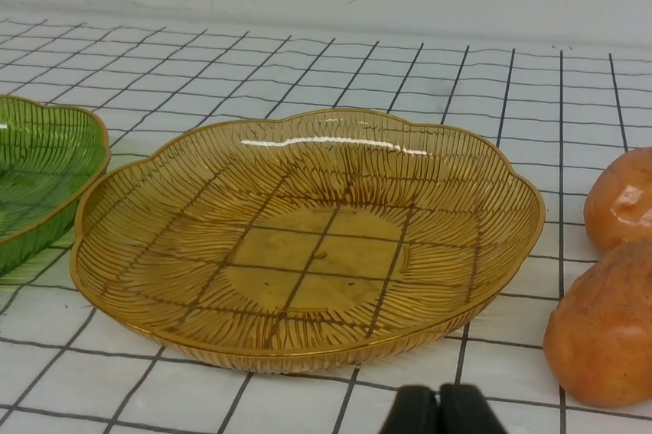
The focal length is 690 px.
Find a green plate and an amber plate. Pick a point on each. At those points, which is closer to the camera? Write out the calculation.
Green plate: at (11, 155), depth ~ 50.6 cm
Amber plate: at (311, 238), depth ~ 43.3 cm
Comparison: 43.3 < 50.6
Closer: amber plate
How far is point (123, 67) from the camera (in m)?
0.693
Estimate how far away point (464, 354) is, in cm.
34.6
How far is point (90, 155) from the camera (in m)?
0.475
